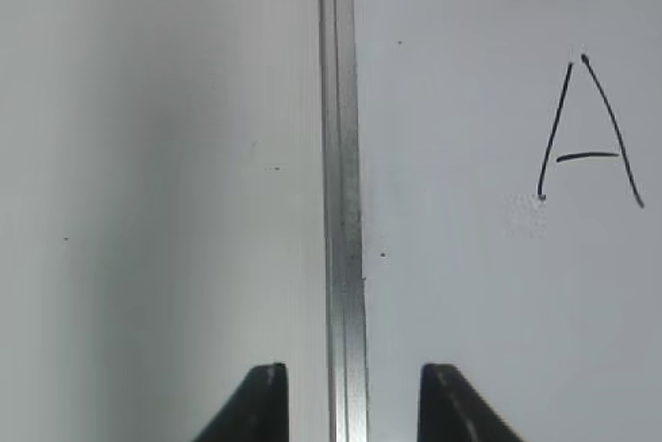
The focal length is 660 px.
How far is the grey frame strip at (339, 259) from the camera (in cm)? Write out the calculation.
True size ≈ 1.8 cm
Endpoints: (327, 259), (360, 259)
Apparent size = 360 − 327 = 33 px
Depth = focal length × true size / apparent size = 660 × 1.8 / 33 = 36.0 cm
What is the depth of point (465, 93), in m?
0.375
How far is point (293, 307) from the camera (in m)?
0.355
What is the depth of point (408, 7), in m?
0.380
